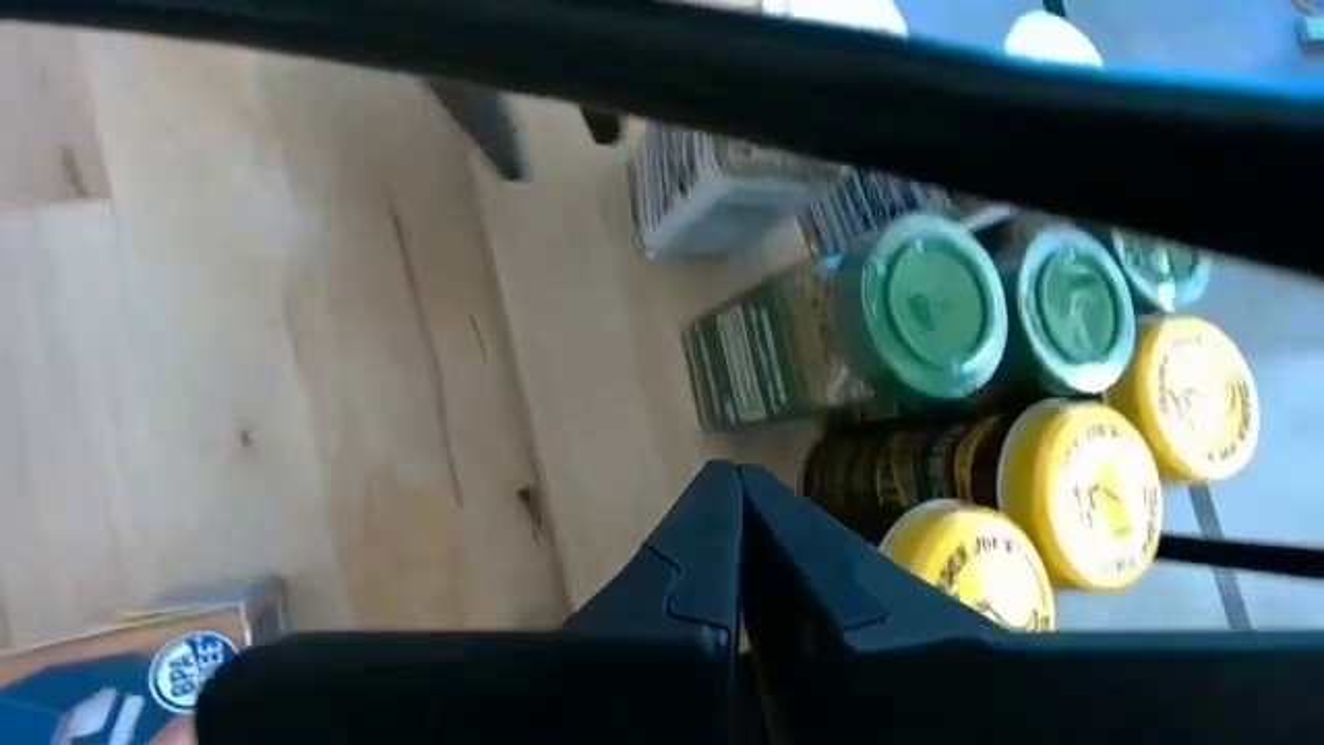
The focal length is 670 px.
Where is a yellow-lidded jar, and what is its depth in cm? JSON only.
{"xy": [1184, 394], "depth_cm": 18.5}
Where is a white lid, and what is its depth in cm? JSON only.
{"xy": [1045, 40], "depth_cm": 18.8}
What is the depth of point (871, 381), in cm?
16.5
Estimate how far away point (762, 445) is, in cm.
25.5
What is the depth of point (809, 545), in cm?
7.5
